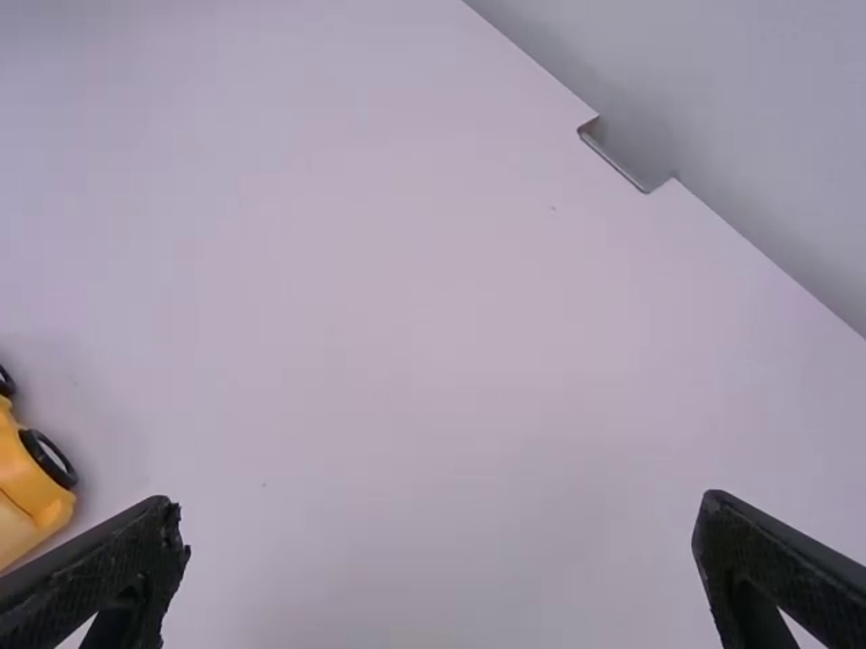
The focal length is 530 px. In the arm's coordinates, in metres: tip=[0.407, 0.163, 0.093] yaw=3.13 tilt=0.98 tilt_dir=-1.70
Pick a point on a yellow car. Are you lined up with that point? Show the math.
Yellow car: pixel (37, 476)
Where the gripper would land if it went straight down: (383, 582)
Error right in the image ~ -0.126 m
Error up in the image ~ 0.032 m
Image right, in the arm's axes = (cos(yaw), sin(yaw)) = (cos(3.13), sin(3.13)) = (-1.000, 0.012)
Image up, in the arm's axes = (-sin(yaw), cos(yaw)) = (-0.012, -1.000)
Move = error right * image right + error up * image up = -0.126 * (-1.000, 0.012) + 0.032 * (-0.012, -1.000) = (0.126, -0.034) m
Goal = tip + move = (0.407, 0.163) + (0.126, -0.034) = (0.533, 0.129) m
Distance to move = sqrt(0.126**2 + (-0.034)**2) = 0.131 m
Lined up (within 0.02 m)? 0.131 >= 0.02, so no
